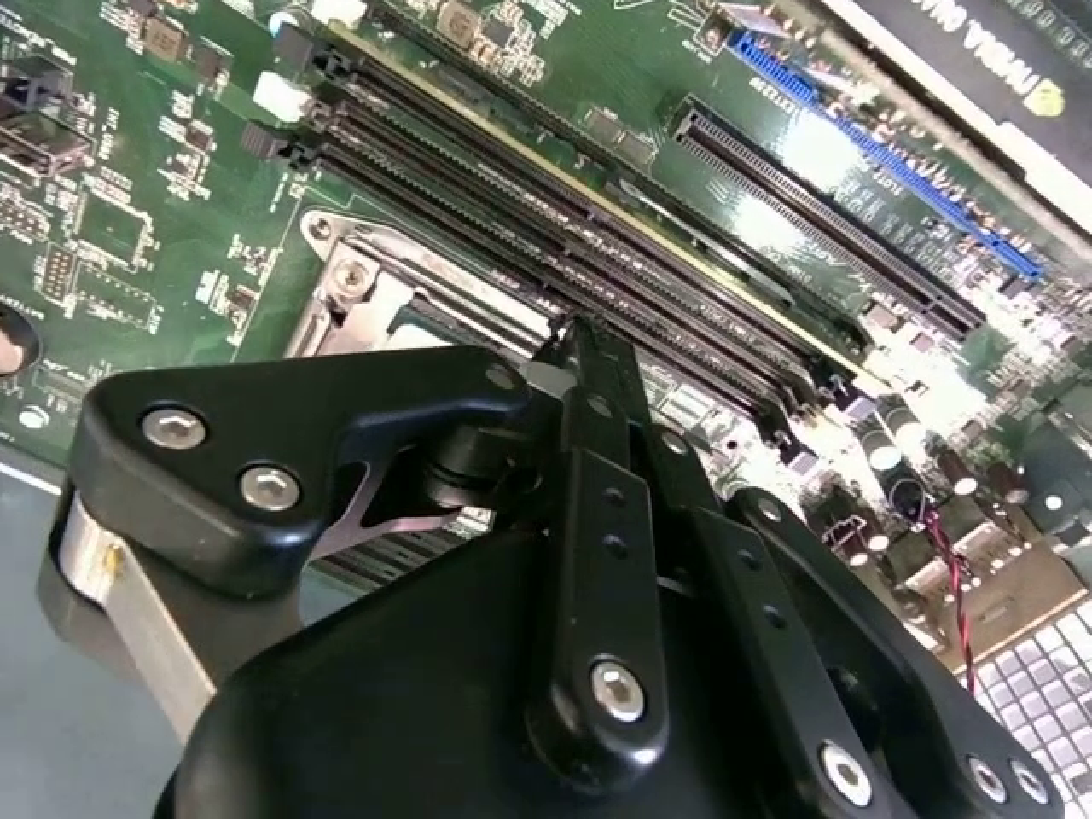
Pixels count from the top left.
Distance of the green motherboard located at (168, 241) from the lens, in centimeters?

17.1

